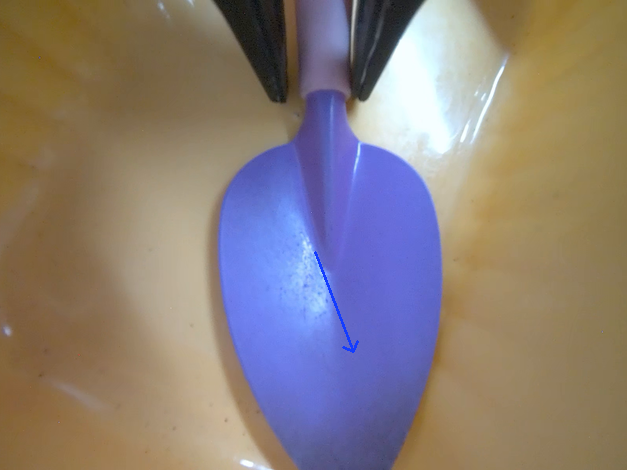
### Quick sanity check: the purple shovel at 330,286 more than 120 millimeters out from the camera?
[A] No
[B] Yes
[A] No

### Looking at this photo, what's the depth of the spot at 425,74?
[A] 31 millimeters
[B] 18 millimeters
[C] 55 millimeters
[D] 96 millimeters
[D] 96 millimeters

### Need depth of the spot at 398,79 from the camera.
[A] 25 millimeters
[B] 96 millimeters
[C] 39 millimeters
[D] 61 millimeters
[B] 96 millimeters

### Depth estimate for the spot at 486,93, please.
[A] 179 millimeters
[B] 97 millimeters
[B] 97 millimeters

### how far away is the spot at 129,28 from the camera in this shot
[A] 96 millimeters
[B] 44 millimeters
[A] 96 millimeters

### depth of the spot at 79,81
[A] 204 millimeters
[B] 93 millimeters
[B] 93 millimeters

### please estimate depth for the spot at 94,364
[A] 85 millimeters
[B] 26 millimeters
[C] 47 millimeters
[A] 85 millimeters

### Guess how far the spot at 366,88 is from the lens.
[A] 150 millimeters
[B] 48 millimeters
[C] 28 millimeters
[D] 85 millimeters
[D] 85 millimeters

